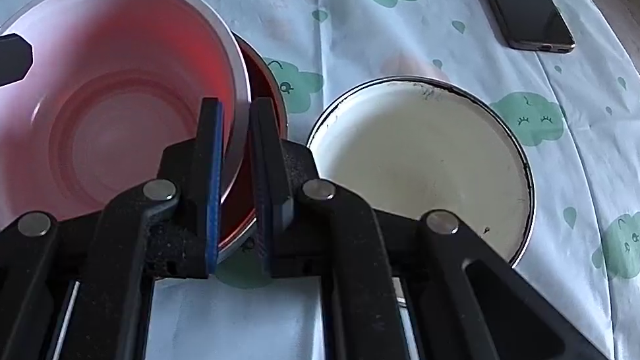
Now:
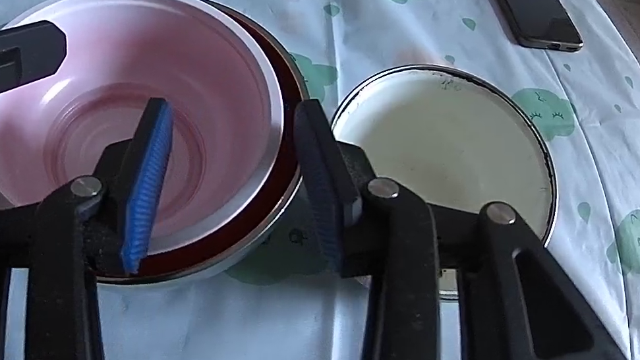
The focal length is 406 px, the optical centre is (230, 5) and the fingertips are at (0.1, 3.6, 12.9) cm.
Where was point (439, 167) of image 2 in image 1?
[419, 177]
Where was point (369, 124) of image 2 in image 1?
[351, 133]
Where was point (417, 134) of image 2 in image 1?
[399, 144]
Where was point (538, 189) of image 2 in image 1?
[516, 200]
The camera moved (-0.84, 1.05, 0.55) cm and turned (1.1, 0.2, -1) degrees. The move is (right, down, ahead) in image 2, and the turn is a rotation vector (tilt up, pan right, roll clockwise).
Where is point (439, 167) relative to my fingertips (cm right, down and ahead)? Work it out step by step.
Same point in image 1: (419, 177)
Lens distortion: too large to triangulate
Depth by eye ≈ 16.5 cm
Right of the camera ≈ 10.0 cm
Down from the camera ≈ 7.8 cm
From the fingertips = (right, down, depth) - fingertips = (10.0, 7.8, 16.5) - (0.1, 3.6, 12.9) = (9.9, 4.2, 3.6) cm
Between the fingers? no
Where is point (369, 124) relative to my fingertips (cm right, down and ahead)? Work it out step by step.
Same point in image 1: (351, 133)
Lens distortion: too large to triangulate
Depth by eye ≈ 16.5 cm
Right of the camera ≈ 6.1 cm
Down from the camera ≈ 5.2 cm
From the fingertips = (right, down, depth) - fingertips = (6.1, 5.2, 16.5) - (0.1, 3.6, 12.9) = (6.0, 1.6, 3.6) cm
Between the fingers? no
